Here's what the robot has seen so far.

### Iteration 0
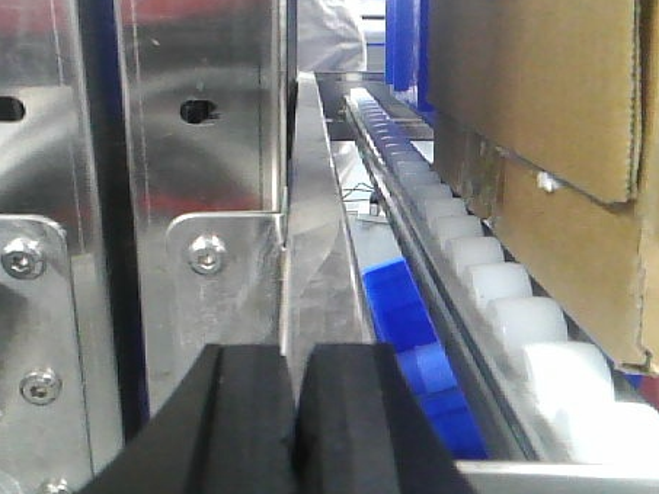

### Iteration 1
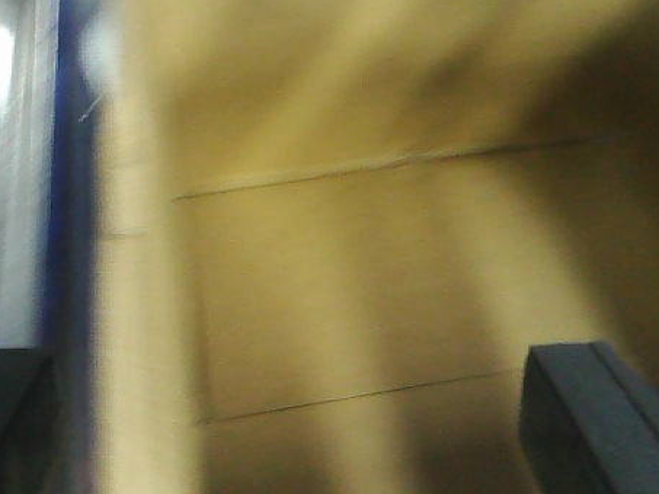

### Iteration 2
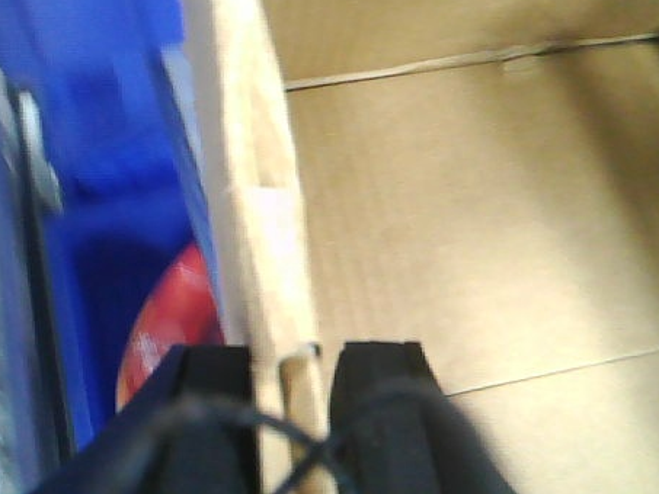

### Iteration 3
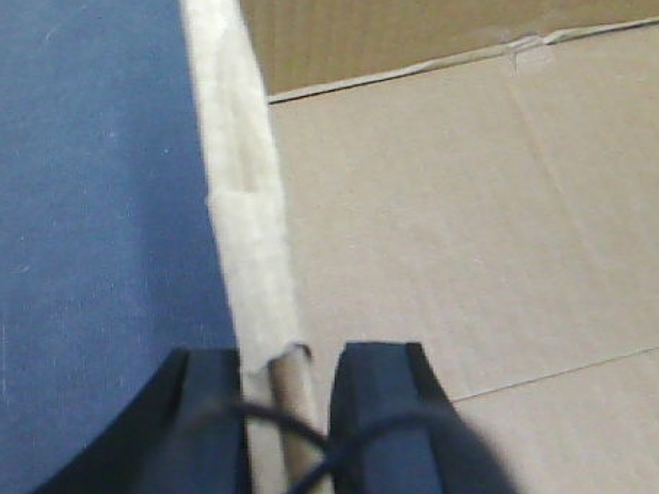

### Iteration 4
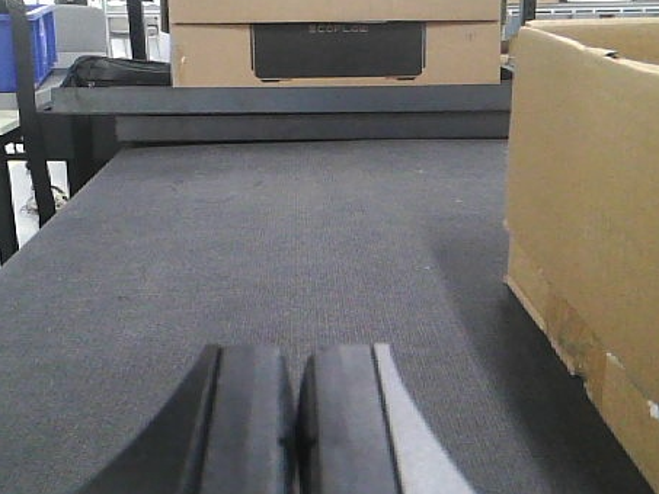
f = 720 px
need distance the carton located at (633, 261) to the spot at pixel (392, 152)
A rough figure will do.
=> ~618 millimeters.
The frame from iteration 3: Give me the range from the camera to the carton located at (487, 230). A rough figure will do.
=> ~312 millimeters.
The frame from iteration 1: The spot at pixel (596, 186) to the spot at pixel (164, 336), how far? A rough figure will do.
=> ~365 millimeters.
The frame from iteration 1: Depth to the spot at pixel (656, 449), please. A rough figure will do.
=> ~89 millimeters.
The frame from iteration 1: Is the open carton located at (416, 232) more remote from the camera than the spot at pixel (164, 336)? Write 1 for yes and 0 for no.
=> 1
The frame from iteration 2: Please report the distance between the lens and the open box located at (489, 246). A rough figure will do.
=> ~323 millimeters.
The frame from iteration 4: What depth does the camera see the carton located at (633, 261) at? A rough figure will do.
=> ~336 millimeters.
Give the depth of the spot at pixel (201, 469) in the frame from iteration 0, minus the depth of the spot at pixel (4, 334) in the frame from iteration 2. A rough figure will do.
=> -330 millimeters.
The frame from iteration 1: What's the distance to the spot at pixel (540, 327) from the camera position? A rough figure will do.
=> ~426 millimeters.
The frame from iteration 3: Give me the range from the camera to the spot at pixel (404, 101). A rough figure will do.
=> ~332 millimeters.
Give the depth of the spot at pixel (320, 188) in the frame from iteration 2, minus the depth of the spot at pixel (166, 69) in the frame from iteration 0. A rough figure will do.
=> 103 millimeters.
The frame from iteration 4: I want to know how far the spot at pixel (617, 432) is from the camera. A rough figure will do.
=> ~378 millimeters.
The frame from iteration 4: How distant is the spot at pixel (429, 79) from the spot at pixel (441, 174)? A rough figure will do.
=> ~284 millimeters.
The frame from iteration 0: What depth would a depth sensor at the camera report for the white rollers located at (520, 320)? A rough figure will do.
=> ~296 millimeters.
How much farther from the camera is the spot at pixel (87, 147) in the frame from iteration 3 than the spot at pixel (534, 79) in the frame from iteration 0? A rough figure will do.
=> 267 millimeters.
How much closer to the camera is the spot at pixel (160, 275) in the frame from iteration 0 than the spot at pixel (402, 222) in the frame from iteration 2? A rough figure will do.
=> 71 millimeters.
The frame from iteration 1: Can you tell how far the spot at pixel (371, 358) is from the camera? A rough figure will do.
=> ~410 millimeters.
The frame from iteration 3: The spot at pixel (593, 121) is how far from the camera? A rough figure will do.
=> ~336 millimeters.
